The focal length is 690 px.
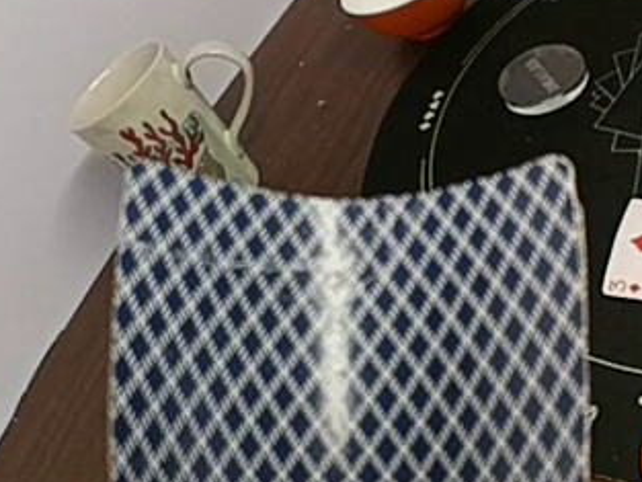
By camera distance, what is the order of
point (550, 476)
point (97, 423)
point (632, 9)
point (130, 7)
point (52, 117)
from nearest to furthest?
point (550, 476), point (632, 9), point (97, 423), point (52, 117), point (130, 7)

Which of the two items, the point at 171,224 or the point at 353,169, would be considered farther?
the point at 353,169

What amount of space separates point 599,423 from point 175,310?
0.845 feet

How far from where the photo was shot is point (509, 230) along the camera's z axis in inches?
2.94

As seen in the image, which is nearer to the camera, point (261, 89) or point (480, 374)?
point (480, 374)

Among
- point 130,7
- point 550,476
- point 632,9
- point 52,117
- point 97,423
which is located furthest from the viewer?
point 130,7

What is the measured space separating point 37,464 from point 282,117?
1.168 ft

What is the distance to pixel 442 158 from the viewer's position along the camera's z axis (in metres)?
0.445

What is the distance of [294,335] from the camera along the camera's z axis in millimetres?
73

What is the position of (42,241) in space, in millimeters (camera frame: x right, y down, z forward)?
(-249, -2, 582)

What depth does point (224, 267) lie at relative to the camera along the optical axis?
7.6cm

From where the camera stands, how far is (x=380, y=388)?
7.1 centimetres

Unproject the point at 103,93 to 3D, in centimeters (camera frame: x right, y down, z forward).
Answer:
(-16.9, -11.6, 51.3)

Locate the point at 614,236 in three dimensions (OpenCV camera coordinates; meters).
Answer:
(0.152, -0.003, 0.335)

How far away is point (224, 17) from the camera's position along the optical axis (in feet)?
2.329

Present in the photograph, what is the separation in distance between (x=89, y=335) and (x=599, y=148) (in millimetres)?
424

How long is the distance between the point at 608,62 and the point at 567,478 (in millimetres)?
416

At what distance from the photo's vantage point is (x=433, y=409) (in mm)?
69

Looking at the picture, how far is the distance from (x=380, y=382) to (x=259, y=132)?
21.75 inches

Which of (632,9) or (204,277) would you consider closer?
(204,277)

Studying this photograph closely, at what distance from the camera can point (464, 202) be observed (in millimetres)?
77

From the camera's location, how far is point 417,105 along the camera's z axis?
0.499 m
